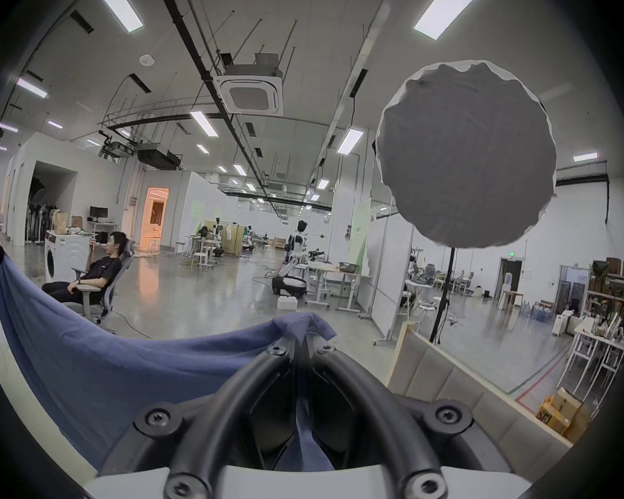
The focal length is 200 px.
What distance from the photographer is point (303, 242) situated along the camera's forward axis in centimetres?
390.0

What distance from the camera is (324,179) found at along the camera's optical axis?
260.41 inches

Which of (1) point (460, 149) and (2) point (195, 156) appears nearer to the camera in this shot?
(1) point (460, 149)

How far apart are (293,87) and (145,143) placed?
4917mm

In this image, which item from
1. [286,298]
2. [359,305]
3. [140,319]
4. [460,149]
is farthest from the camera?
[359,305]

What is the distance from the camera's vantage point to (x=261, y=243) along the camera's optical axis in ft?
22.126

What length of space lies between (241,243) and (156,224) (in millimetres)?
3307

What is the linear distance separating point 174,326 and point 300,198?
20.266 ft

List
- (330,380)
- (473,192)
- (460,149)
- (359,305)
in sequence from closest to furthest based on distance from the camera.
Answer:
1. (330,380)
2. (460,149)
3. (473,192)
4. (359,305)

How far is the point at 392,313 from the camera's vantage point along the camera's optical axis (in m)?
2.402

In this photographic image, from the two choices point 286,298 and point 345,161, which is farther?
point 345,161

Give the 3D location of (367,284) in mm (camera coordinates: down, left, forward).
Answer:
(656, -1062, 3652)

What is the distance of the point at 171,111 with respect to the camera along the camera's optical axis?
378.8 centimetres

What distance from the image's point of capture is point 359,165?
5831 millimetres

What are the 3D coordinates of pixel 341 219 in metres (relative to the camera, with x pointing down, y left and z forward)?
(-0.888, -0.885, 5.791)

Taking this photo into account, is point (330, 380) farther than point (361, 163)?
No

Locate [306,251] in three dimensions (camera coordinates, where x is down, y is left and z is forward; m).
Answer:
(0.049, 0.107, 3.957)

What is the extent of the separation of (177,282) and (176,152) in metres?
5.168

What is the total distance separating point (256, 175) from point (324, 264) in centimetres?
474.7

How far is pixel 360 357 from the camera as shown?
77.44 inches

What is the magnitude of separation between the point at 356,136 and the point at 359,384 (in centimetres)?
425.6

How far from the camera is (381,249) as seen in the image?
3289 mm

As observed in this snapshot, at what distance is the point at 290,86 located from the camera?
3856 mm
